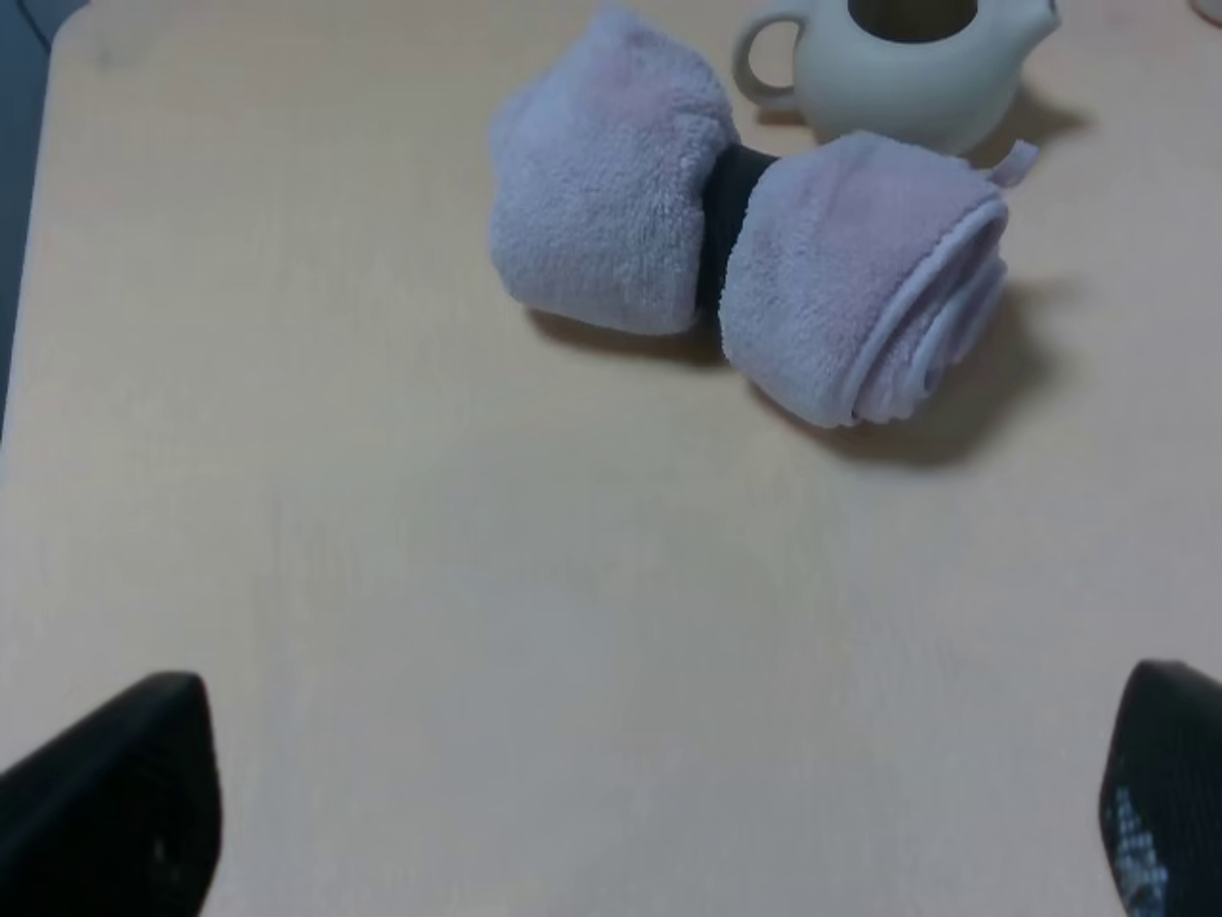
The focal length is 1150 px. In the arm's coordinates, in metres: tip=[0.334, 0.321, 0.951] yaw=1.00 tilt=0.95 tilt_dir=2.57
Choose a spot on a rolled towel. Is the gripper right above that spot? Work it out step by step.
Rolled towel: at (764, 239)
Spot straight below the gripper: below the image
Gap right in the image ≈ 0.043 m
Gap up in the image ≈ 0.220 m
Image right, in the arm's axes = (cos(yaw), sin(yaw)) = (cos(1.00), sin(1.00)) = (0.540, 0.841)
Image up, in the arm's axes = (-sin(yaw), cos(yaw)) = (-0.841, 0.540)
Move = gap right × image right + gap up × image up = 0.043 × (0.540, 0.841) + 0.220 × (-0.841, 0.540) = (-0.162, 0.155) m
New position = tip + move = (0.334, 0.321) + (-0.162, 0.155) = (0.172, 0.476) m
Length of the move = √((-0.162)² + 0.155²) = 0.224 m
Lined up (within 0.02 m)? 0.224 ≥ 0.02, so no
